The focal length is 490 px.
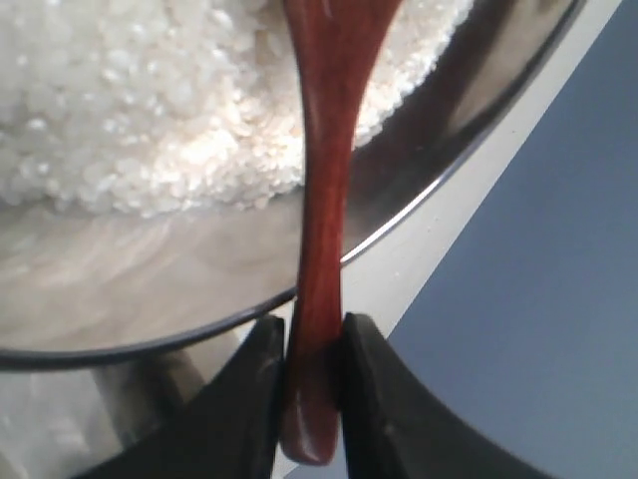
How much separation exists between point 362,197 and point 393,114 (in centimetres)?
2.3

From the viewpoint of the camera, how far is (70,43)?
0.069 m

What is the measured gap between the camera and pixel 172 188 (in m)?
0.103

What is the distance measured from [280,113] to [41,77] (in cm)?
4.9

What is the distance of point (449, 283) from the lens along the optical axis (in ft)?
1.508

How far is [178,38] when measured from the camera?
3.21 inches

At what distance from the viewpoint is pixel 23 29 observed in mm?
63

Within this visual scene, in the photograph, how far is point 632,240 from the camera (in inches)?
14.25

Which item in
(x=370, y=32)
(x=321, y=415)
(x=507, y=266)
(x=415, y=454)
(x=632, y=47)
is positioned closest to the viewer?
(x=415, y=454)

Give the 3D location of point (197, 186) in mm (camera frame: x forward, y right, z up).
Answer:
(108, -26, 7)

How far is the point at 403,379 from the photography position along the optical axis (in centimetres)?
8.6

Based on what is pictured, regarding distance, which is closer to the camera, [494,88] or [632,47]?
[494,88]

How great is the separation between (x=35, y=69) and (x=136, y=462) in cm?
5.3

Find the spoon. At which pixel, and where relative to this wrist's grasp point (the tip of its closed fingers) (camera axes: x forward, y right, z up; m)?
[324,150], offset (-0.028, 0.002, 0.045)

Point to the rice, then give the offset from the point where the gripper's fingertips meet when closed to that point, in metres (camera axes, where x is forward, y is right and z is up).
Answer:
[131,111], offset (-0.038, -0.030, 0.050)

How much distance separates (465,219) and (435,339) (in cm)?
14.5

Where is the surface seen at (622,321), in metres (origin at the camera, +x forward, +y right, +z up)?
(0.381, 0.234, -0.079)

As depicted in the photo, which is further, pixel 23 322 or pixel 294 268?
pixel 294 268

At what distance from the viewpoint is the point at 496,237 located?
1.377 feet
